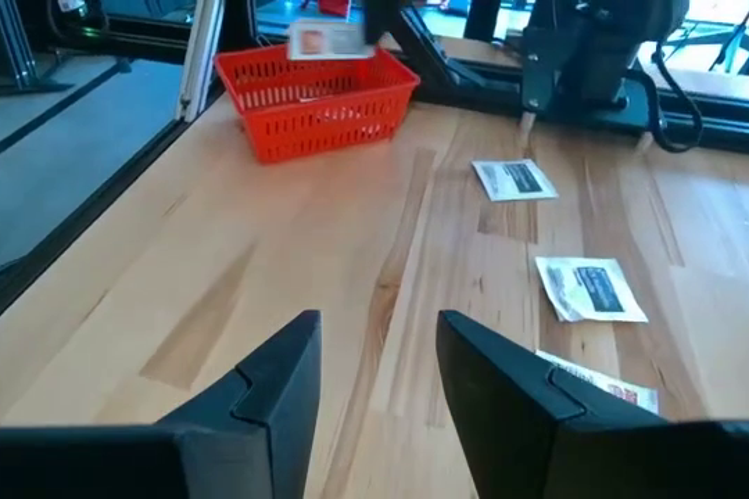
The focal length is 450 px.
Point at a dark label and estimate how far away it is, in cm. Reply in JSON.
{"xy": [591, 276], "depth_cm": 30.3}
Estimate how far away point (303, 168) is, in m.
0.38
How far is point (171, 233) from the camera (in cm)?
32.4
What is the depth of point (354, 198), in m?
0.36
